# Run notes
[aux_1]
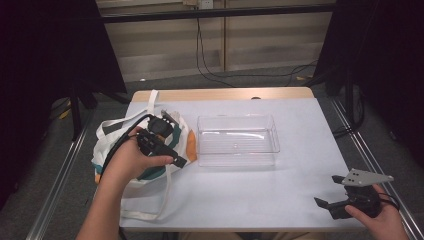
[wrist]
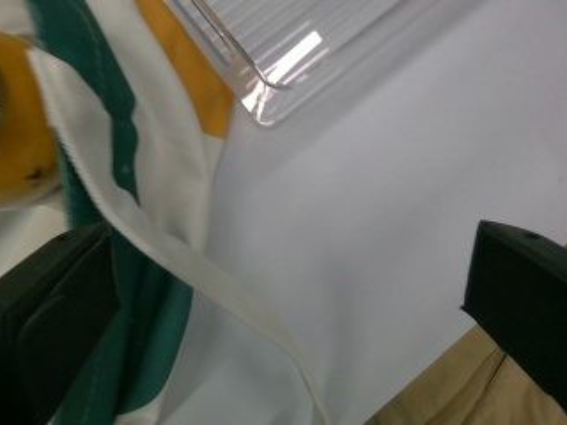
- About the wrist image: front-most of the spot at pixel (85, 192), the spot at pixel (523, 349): spot at pixel (523, 349)
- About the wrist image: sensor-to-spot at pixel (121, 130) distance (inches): 5.8
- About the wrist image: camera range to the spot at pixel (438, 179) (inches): 10.7
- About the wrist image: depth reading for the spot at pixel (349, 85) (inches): 10.4
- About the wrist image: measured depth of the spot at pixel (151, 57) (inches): 6.5
